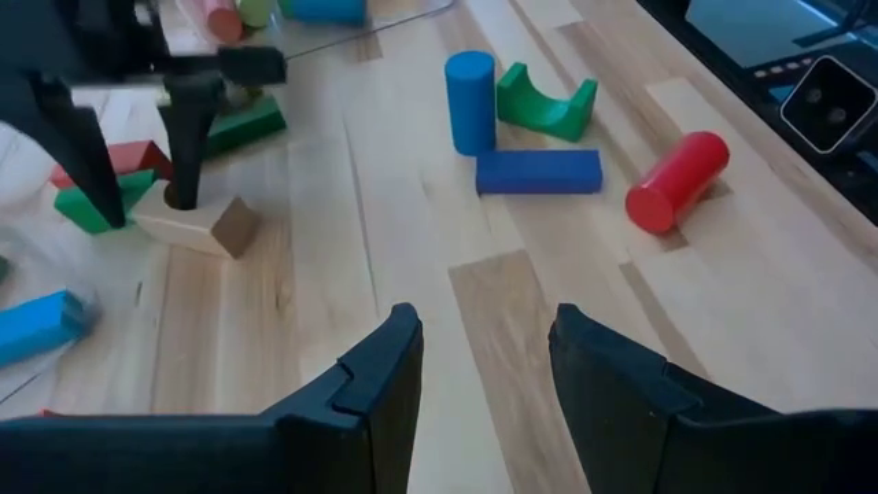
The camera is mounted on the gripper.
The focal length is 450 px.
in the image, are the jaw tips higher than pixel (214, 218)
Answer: no
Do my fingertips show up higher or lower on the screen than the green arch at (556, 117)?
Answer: lower
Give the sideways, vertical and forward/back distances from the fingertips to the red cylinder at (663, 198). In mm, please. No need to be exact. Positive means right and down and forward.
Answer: [105, -2, 131]
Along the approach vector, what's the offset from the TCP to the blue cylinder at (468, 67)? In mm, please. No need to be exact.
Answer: 181
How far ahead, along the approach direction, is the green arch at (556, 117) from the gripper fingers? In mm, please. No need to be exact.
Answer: 214
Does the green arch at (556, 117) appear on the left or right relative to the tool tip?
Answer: right
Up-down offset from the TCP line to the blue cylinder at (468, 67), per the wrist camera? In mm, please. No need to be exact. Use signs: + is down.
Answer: -68
